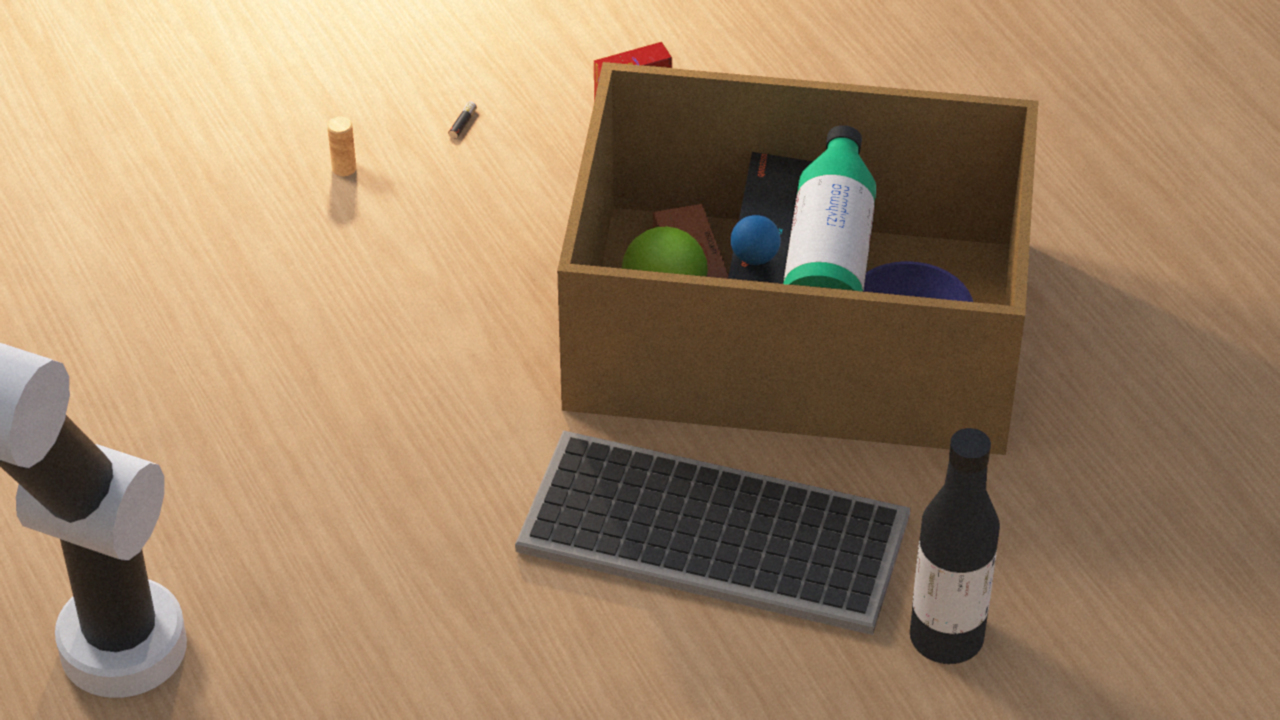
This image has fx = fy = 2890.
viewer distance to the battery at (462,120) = 9 ft
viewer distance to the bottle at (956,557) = 7 ft
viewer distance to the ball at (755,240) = 8 ft
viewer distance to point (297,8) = 9 ft
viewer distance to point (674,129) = 8 ft
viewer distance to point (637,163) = 9 ft
